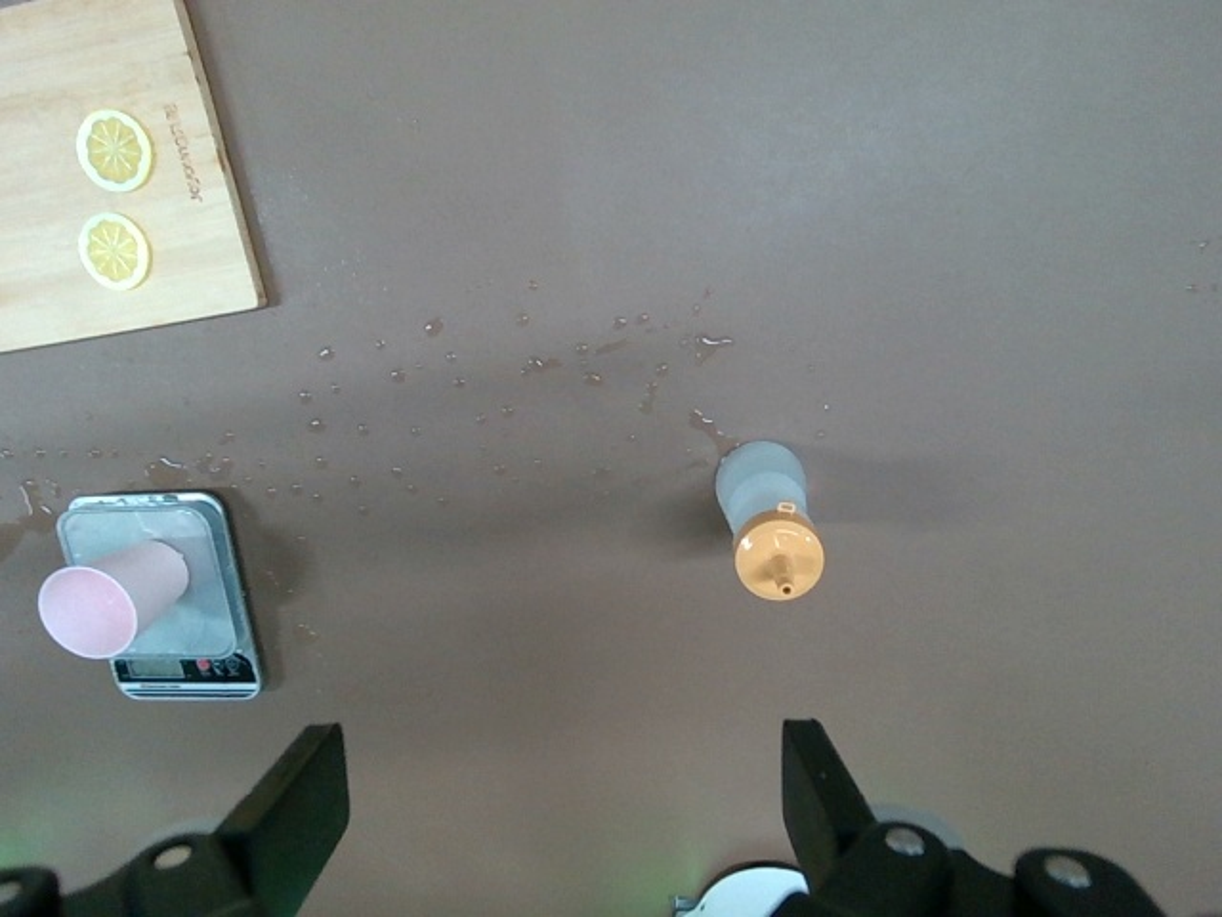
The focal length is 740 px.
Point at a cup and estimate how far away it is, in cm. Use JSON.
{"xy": [96, 606], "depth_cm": 55.3}
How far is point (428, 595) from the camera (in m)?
0.660
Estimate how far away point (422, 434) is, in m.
0.618
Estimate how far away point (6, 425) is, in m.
0.658
